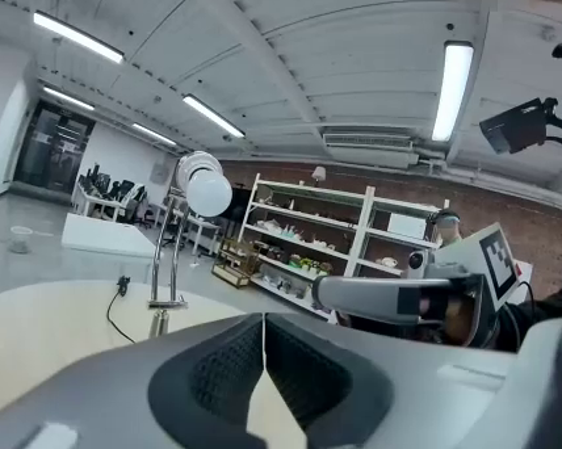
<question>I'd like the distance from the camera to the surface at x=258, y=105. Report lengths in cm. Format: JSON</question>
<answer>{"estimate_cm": 290}</answer>
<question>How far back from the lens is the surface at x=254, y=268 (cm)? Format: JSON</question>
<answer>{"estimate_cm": 352}</answer>
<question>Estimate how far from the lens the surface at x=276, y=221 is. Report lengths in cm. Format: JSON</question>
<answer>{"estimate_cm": 373}</answer>
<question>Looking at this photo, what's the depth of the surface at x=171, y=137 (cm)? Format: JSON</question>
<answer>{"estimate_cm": 454}</answer>
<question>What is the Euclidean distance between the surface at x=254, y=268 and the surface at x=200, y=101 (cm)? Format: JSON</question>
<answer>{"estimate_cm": 287}</answer>
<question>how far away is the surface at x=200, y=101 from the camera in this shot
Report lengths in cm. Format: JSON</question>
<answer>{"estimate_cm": 239}</answer>
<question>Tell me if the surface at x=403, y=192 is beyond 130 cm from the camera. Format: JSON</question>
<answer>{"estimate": true}</answer>
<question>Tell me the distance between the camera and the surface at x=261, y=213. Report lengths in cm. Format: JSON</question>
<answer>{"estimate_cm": 398}</answer>
